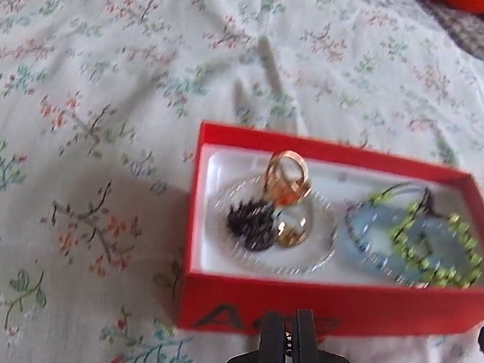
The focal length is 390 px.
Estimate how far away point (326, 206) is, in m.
0.215
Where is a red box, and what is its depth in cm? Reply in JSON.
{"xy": [344, 314], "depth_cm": 17.9}
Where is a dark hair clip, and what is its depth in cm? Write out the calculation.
Position in the image: (251, 224)
Edge pixels: (249, 200), (253, 252)
Size in pixels = sqrt((253 - 249)^2 + (252 - 200)^2) = 52 px
True size: about 2.5 cm
Distance from the camera = focal length * true size / size in pixels = 390 * 2.5 / 52 = 18.8 cm
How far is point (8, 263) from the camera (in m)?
0.161
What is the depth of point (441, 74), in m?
0.476
